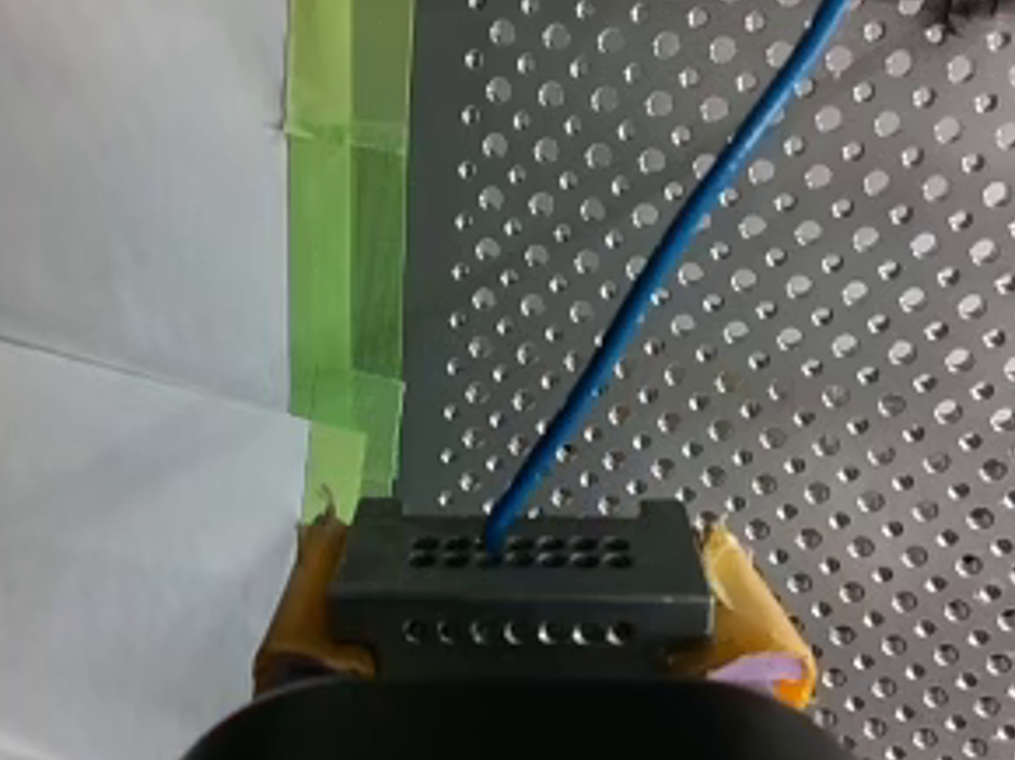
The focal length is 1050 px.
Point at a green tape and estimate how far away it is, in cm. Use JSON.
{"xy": [369, 8], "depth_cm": 39.7}
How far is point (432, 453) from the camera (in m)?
0.449
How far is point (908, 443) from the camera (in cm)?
40.2
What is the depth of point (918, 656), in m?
0.428
